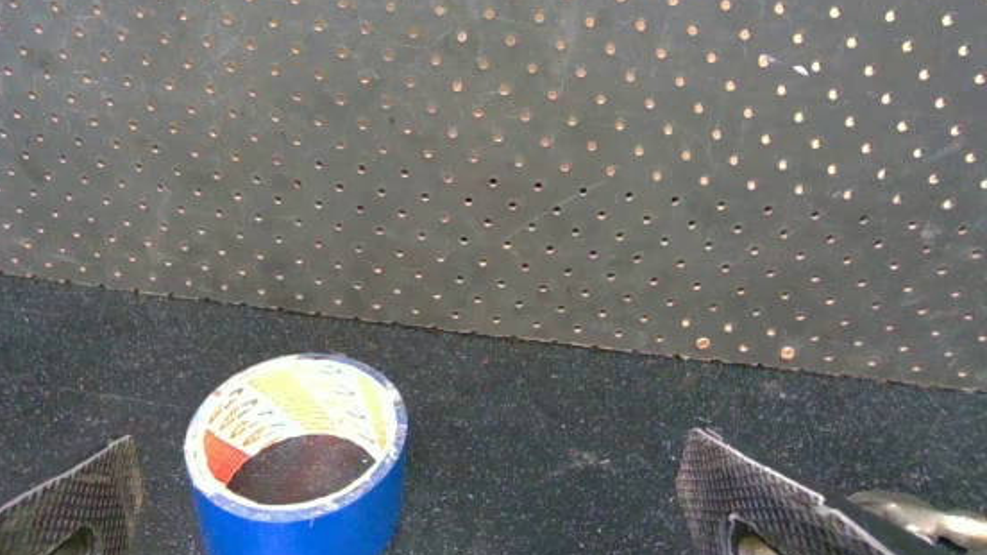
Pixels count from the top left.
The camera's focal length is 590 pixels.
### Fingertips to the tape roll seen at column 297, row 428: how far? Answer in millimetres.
215 mm.

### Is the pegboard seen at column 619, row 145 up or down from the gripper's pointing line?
Down.

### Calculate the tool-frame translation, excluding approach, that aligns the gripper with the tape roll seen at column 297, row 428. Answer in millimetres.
Left by 61 mm and down by 143 mm.

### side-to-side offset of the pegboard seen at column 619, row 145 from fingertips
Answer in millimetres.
Right by 108 mm.

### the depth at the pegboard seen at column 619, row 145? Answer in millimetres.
317 mm.

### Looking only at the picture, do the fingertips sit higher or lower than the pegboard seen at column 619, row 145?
Lower.

